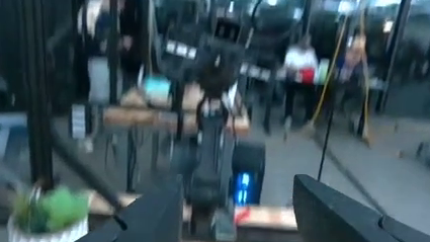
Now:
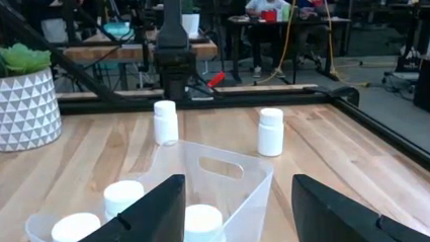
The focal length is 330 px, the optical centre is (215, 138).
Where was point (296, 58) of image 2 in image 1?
[330, 115]
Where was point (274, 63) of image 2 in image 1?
[306, 117]
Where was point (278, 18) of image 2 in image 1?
[315, 80]
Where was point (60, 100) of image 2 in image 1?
[90, 215]
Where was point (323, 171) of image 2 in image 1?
out of view
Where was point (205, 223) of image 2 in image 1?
out of view
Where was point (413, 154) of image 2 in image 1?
out of view
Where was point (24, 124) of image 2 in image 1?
out of view
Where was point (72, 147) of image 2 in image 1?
out of view
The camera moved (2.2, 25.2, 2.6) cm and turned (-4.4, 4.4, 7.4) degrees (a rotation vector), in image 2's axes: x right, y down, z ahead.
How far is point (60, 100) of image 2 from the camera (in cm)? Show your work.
In image 1: (90, 215)
Lens distortion: small
Corrected for the turn = (90, 215) rotated by (4.4, -4.4, -7.4) degrees = (72, 208)
Disparity in y = 208 - 100 = 108 px
Pixels from centre = 208 - 138 = 70 px
Depth = (focal length * move down - pixels from centre * move ahead) / disparity = (330 * 25.2 - 70 * 2.6) / 108 = (8316 - 182) / 108 = 8134 / 108 = 75.3 cm
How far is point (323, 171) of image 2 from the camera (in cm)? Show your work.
In image 1: out of view, so can't triangulate
Estimated depth ≈ 48.3 cm
